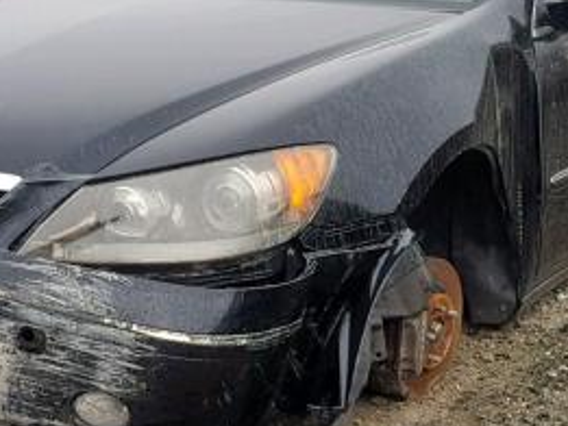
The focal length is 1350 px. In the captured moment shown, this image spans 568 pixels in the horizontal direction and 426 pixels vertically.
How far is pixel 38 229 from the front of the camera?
8.70 ft

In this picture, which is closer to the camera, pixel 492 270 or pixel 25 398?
pixel 25 398

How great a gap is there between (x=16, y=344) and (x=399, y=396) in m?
1.20

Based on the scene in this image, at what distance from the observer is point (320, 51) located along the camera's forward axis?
10.6 ft

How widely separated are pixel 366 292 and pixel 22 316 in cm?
74

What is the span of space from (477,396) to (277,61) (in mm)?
1081

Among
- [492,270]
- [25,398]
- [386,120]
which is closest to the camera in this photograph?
[25,398]

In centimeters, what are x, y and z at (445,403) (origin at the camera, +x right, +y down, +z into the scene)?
(41, 49, 356)

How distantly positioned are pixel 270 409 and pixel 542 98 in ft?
4.36

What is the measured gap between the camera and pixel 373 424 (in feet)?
11.2

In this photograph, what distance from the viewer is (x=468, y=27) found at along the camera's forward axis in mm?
3480

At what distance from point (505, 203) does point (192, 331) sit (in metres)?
1.21

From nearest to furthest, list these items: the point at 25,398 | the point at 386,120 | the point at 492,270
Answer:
the point at 25,398, the point at 386,120, the point at 492,270

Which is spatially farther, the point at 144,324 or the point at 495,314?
the point at 495,314

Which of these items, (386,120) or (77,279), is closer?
(77,279)

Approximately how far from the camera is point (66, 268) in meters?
2.61

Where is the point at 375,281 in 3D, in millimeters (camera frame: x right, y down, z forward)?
(192, 144, 2906)

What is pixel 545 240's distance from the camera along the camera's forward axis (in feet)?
12.3

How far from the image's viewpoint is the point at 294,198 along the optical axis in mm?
2773

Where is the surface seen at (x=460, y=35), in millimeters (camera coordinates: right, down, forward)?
(445, -449, 3430)

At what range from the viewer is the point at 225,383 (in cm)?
266

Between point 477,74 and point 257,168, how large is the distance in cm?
87

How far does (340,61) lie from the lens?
3.16m
